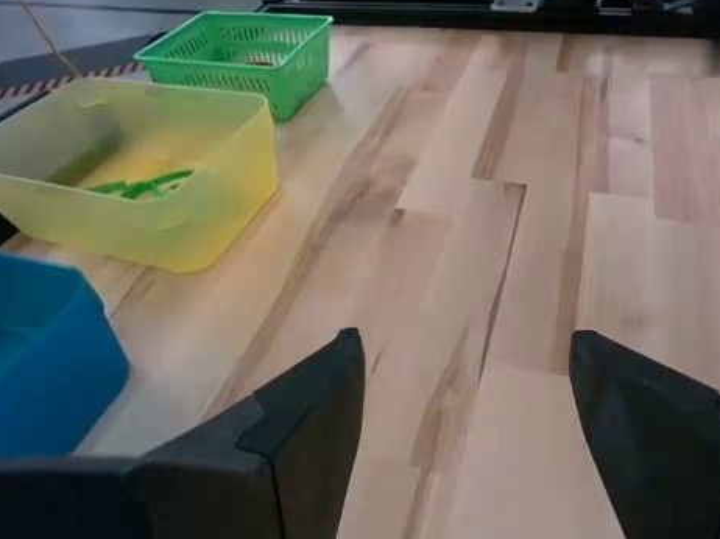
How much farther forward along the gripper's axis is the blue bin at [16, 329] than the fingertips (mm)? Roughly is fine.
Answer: 171
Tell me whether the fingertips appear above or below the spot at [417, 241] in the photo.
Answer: below
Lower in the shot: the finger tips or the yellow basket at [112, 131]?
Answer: the finger tips
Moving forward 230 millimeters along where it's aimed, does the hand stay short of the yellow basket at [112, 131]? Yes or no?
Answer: yes
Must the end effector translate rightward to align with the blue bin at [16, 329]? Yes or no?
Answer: no
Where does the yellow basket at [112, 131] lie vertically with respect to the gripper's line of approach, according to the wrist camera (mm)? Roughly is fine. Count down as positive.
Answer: -16
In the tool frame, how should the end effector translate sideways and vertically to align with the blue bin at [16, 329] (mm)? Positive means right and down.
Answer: -255, 84
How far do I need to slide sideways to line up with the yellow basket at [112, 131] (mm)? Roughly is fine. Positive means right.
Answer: -273
